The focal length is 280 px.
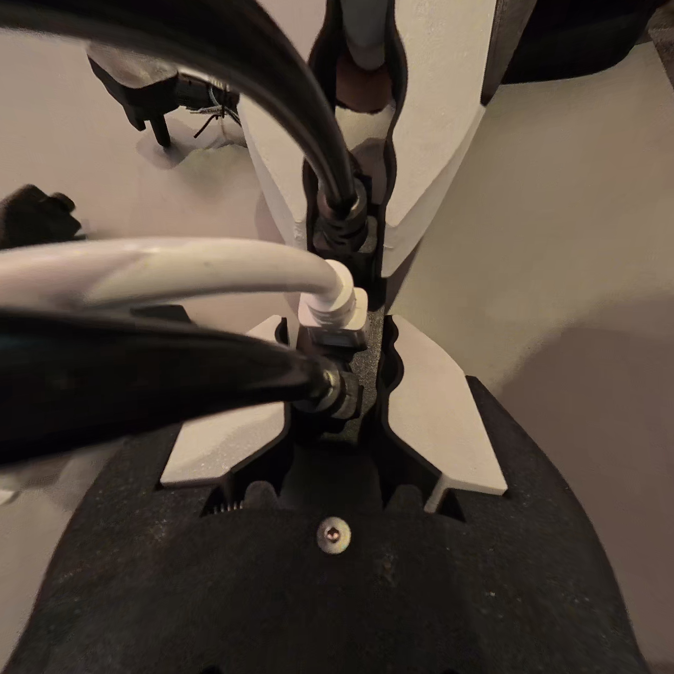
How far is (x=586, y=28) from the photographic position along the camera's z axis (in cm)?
17.0

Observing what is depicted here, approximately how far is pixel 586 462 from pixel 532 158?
0.172 meters

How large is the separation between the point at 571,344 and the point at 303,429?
0.466 feet

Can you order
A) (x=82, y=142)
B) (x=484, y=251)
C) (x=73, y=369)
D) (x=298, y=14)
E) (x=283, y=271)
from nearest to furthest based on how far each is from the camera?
(x=73, y=369)
(x=283, y=271)
(x=298, y=14)
(x=484, y=251)
(x=82, y=142)

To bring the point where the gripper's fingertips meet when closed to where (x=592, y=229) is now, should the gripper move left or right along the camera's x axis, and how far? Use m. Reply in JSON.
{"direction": "right", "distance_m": 0.145}

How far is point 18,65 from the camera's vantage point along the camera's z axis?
0.206 metres

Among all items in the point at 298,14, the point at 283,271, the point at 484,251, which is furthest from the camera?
the point at 484,251

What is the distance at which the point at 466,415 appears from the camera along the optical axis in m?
0.078

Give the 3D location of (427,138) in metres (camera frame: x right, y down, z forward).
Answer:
(0.027, -0.059, 0.084)

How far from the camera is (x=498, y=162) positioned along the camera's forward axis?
0.173 m

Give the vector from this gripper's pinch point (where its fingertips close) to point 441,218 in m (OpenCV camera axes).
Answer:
(0.062, -0.061, 0.022)

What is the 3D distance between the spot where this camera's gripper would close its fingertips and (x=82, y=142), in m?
0.211

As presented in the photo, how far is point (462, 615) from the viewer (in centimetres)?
4.1

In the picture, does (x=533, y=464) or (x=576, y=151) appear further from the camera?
(x=576, y=151)

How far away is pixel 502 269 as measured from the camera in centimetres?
15.7

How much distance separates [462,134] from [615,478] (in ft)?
0.528

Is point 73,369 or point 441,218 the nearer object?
point 73,369

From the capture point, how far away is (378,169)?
0.574 ft

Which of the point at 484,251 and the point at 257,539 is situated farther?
the point at 484,251

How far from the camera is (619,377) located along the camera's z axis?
0.140 m

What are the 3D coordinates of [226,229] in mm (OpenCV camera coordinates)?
(-66, -64, 169)

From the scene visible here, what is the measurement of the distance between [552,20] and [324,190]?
0.740ft

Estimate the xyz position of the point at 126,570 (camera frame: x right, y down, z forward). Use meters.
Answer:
(-0.035, 0.039, 0.048)

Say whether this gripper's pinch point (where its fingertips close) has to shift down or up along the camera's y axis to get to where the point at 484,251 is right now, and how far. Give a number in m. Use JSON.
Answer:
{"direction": "up", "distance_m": 0.040}

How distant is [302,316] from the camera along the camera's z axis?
94 millimetres

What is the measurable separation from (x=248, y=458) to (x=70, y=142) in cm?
25.3
